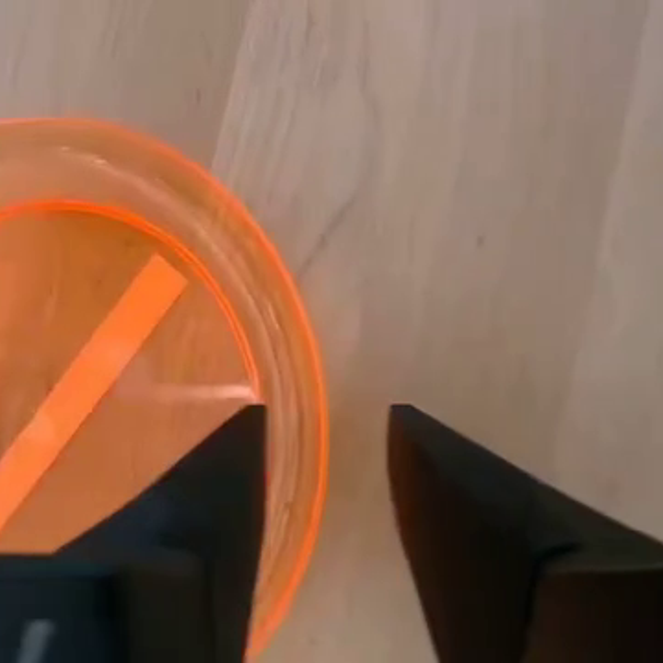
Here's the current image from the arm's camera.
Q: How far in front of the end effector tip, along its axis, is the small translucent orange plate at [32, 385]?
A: 5.3 centimetres or so.
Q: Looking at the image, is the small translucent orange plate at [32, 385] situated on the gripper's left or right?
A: Going by the photo, left.
